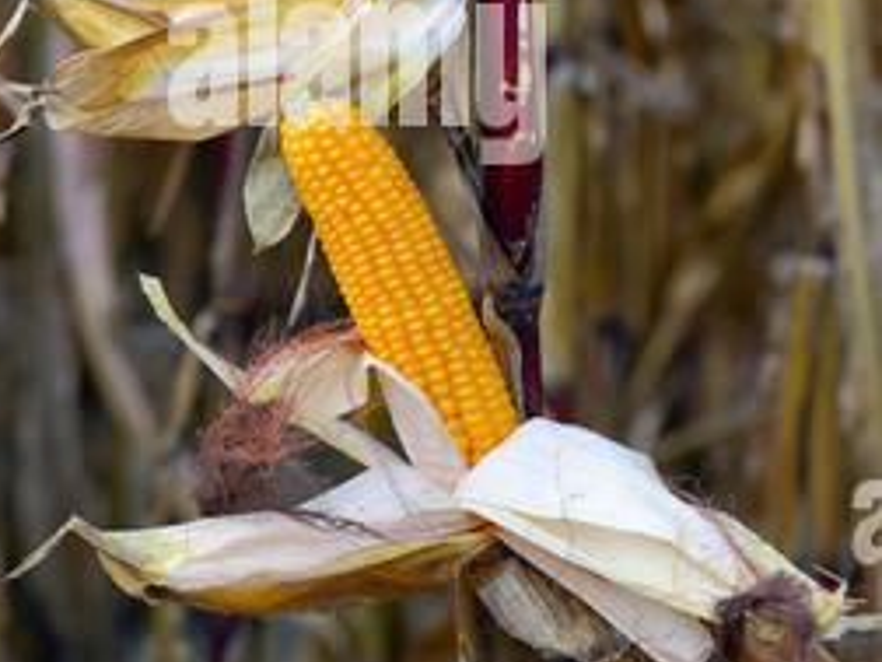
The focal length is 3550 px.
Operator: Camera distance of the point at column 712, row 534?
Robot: approx. 1.21 m
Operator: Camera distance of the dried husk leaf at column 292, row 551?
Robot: approx. 1.26 m
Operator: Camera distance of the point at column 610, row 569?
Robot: approx. 1.22 m
